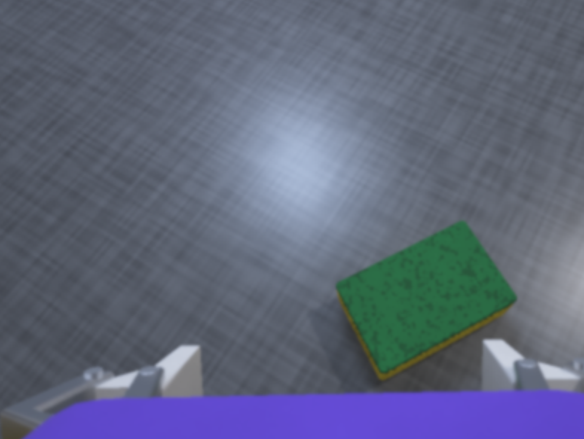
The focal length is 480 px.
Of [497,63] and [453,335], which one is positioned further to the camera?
[497,63]

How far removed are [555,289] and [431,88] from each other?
0.198m

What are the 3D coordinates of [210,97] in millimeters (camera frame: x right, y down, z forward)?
(-70, -107, 442)

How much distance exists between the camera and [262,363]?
33.2 cm

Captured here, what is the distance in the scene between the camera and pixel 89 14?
510 millimetres

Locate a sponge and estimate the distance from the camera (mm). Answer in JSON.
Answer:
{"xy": [424, 298], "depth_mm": 299}

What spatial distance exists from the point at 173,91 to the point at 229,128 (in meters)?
0.069

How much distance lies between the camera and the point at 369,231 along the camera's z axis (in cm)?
36.2

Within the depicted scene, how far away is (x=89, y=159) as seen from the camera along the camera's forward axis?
1.409ft

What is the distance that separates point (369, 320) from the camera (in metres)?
0.299

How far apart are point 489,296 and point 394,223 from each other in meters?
0.095

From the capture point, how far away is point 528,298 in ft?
1.051

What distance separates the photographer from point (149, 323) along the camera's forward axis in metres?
0.357

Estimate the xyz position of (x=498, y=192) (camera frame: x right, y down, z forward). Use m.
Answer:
(0.161, -0.021, 0.359)

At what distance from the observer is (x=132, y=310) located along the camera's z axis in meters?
0.364
